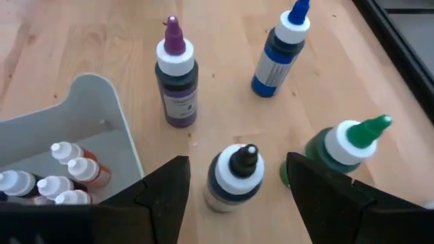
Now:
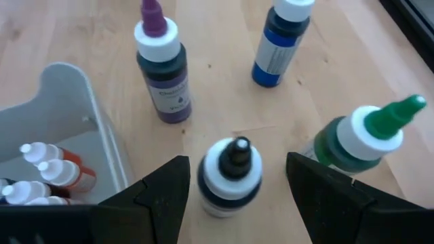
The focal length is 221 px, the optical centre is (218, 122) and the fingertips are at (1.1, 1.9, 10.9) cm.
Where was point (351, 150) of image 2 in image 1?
[336, 157]
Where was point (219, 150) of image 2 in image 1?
[231, 154]
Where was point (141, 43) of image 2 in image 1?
[161, 59]
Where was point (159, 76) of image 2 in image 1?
[173, 87]
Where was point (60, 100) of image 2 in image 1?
[84, 105]
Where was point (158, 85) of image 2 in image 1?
[171, 95]
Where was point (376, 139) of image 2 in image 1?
[356, 148]
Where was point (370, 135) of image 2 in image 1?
[351, 145]
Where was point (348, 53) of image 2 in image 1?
[337, 68]
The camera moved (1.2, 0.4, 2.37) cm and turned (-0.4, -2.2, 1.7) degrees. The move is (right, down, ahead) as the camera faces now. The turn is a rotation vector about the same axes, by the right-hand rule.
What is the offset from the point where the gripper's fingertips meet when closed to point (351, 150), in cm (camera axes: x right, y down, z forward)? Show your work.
Same point in image 1: (336, 157)
Lens distortion: small
With the camera's turn undone = (336, 157) rotated by (0.4, 2.2, -1.7) degrees = (348, 152)
Parallax in x = 348 − 351 = -3 px, too small to triangulate
Depth by eye ≈ 11.3 cm
Right of the camera = (x − centre x) × depth ÷ focal length = (351 − 218) × 11.3 ÷ 221 = 6.8 cm
Down from the camera = (y − centre y) × depth ÷ focal length = (150 − 122) × 11.3 ÷ 221 = 1.4 cm
From the fingertips = (right, down, depth) − fingertips = (6.8, 1.4, 11.3) − (1.1, 1.9, 10.9) = (5.7, -0.5, 0.4) cm
If I closed now, would that point be between the fingertips? no
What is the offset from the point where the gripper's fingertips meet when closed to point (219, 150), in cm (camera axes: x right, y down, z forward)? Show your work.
Same point in image 1: (231, 154)
Lens distortion: small
With the camera's turn undone = (231, 154) rotated by (0.4, 2.2, -1.7) degrees = (240, 152)
Parallax in x = 240 − 219 = 21 px
Pixels from centre = 240 − 218 = 22 px
Depth = (focal length × move right − pixels from centre × move ahead) ÷ parallax = (221 × 1.2 − 22 × 2.37) ÷ 21 = (265.2 − 52.14) ÷ 21 = 213.06 ÷ 21 = 10.1 cm
Right of the camera = (x − centre x) × depth ÷ focal length = (219 − 218) × 10.1 ÷ 221 = 0.0 cm
Down from the camera = (y − centre y) × depth ÷ focal length = (150 − 122) × 10.1 ÷ 221 = 1.3 cm
From the fingertips = (right, down, depth) − fingertips = (0.0, 1.3, 10.1) − (1.1, 1.9, 10.9) = (-1.1, -0.6, -0.8) cm
If I closed now, would that point be between the fingertips? yes
